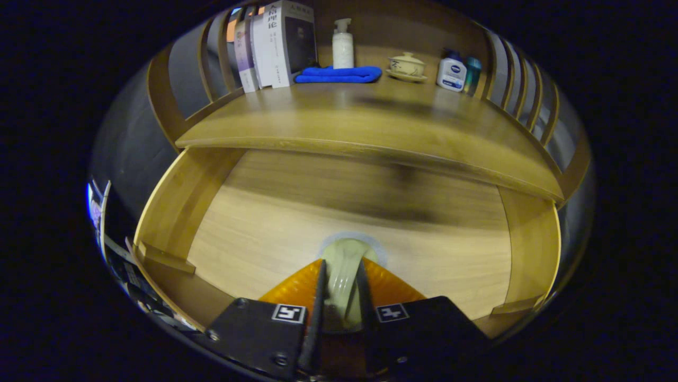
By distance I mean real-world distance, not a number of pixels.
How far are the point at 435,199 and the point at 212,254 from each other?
0.341 metres

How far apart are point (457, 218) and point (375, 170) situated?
0.155 m

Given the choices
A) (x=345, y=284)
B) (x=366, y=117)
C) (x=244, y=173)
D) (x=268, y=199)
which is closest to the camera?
(x=345, y=284)

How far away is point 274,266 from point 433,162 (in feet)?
0.657

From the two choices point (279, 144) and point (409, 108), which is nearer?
point (279, 144)

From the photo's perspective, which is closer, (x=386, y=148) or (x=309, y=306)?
(x=309, y=306)

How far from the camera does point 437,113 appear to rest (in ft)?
0.489

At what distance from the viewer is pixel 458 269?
15.9cm

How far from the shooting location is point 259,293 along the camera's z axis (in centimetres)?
14.7

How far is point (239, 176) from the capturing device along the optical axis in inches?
10.33

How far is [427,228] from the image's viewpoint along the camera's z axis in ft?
0.655

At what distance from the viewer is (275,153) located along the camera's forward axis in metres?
0.298

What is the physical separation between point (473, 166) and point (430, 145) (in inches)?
1.56

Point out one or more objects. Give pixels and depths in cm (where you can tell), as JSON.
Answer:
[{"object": "countertop", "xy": [371, 121], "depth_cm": 12.7}, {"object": "orange bottle", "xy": [394, 289], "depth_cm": 8.5}, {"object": "teal bottle", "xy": [473, 74]}, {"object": "saucer", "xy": [407, 78], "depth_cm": 24.1}, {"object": "wooden drawer", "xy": [180, 196]}, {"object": "folded blue towel", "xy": [339, 74], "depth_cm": 21.5}]

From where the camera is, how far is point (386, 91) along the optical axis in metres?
0.191

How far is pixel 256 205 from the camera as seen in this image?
0.226 metres

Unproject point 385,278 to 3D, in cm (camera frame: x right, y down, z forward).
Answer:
(2.8, 6.5, 10.0)

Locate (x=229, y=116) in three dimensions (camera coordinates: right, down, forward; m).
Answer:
(-0.152, -0.119, 0.165)
